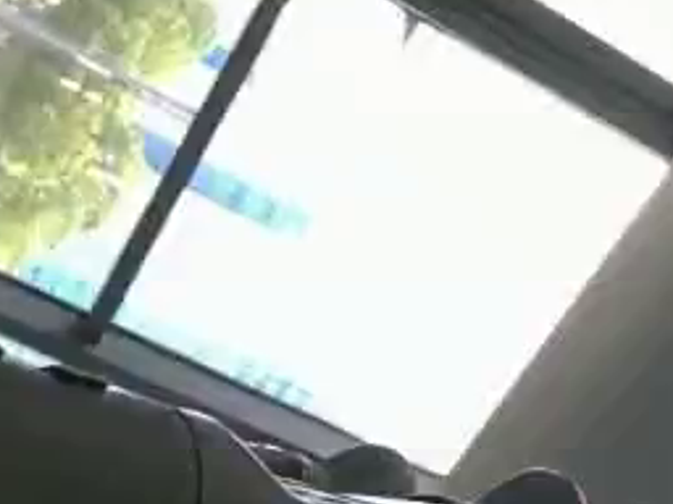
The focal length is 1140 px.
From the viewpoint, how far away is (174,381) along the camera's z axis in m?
2.660

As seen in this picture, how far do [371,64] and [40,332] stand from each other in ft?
3.034

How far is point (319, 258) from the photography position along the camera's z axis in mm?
2674

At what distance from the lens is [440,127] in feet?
8.353

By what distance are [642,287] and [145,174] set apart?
3.694 ft

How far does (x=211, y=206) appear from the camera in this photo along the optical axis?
2.649m

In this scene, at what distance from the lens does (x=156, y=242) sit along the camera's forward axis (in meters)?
2.668

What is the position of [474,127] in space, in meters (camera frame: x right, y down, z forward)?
(0.314, -0.281, 2.540)

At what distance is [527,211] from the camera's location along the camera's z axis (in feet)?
8.516

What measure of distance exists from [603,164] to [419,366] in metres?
0.658

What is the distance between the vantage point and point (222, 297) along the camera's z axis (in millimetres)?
2724

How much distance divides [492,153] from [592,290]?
38.3cm

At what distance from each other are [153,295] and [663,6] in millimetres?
1345

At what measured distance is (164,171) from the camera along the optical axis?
8.591 feet

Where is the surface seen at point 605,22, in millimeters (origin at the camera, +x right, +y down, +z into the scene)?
(615, -526, 2521)

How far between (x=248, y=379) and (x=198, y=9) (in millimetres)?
874

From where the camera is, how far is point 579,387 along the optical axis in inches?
100.13

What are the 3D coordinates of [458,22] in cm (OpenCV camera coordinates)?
(26.9, -49.9, 244.6)
